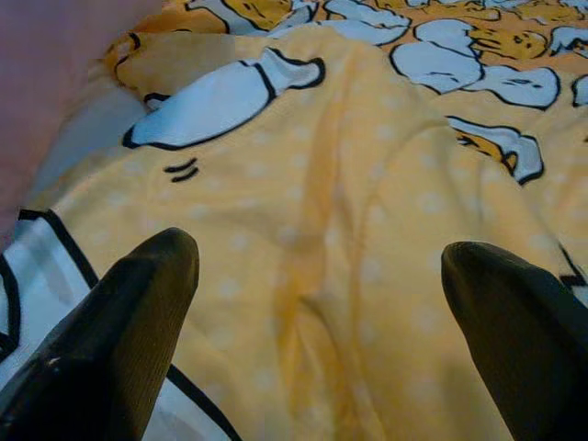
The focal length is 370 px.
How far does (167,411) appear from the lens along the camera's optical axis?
178 millimetres

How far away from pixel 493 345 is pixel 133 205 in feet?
0.665

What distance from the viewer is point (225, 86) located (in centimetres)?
28.4

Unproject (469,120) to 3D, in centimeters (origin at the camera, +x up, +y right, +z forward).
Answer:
(8.5, 15.4, 32.3)

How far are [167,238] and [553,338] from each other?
8.4 cm

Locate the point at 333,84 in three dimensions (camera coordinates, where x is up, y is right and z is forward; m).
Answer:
(0.095, 0.027, 0.263)

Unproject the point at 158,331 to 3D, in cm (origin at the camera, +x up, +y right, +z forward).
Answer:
(-2.3, -2.8, 7.6)

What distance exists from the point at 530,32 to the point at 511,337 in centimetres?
65.3

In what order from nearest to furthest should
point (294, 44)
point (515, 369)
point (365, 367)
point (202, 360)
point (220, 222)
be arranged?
point (515, 369), point (365, 367), point (202, 360), point (220, 222), point (294, 44)

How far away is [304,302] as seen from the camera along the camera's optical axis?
186 millimetres

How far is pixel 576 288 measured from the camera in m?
0.166

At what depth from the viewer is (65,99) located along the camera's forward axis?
236 millimetres

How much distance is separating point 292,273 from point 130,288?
5.29 inches

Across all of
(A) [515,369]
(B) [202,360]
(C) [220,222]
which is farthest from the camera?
(C) [220,222]

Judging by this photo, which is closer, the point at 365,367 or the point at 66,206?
the point at 365,367

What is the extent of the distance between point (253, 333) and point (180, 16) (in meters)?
0.379

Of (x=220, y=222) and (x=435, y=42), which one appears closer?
(x=220, y=222)

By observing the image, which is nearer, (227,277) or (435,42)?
(227,277)

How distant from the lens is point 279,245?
8.10 inches

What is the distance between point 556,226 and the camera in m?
0.255

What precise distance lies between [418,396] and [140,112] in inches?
10.50

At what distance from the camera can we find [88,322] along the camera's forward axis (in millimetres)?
61

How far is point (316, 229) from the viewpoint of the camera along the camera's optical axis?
7.92 inches
